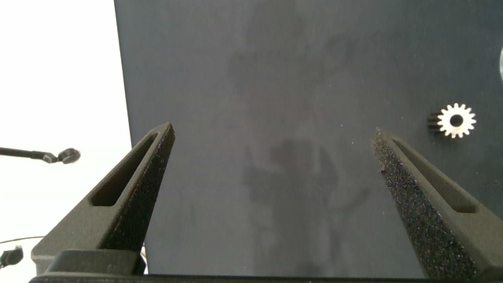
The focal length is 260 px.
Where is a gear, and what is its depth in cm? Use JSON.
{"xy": [451, 121], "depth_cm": 32.2}
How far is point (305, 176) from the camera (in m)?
0.37
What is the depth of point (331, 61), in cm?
35.8
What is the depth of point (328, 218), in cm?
36.6
